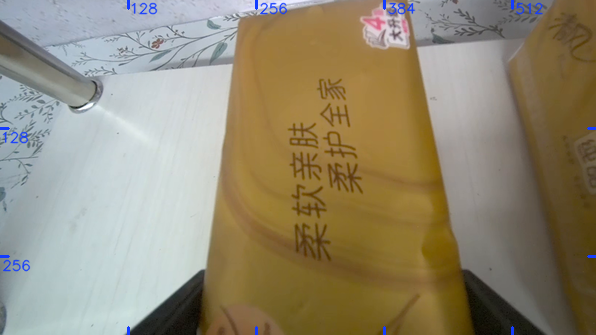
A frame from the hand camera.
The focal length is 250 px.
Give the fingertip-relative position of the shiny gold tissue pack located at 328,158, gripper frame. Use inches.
Left 0.1 in, up 1.8 in, forward 0.4 in.
